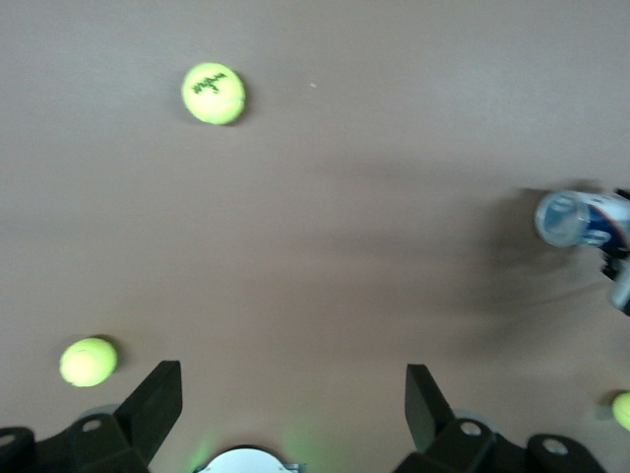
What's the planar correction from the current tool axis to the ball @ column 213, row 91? 10.8cm to the left / 20.6cm up
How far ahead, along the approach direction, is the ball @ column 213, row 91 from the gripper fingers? 28.2cm
